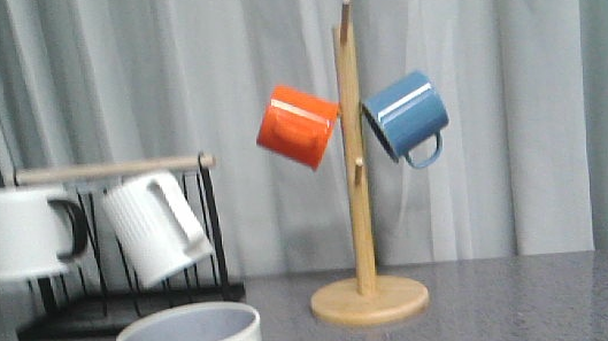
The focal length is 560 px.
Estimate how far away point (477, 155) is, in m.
0.731
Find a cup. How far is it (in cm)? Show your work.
Location: (406, 115)
Edge pixels: (381, 141), (443, 104)
Size in the image = sqrt((443 - 381)**2 + (141 - 104)**2) = 72 px
True size ~ 7.1 cm
Distance = focal length * true size / size in the image = 560 * 7.1 / 72 = 55.2 cm
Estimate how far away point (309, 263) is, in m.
0.812
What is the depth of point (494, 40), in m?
0.692
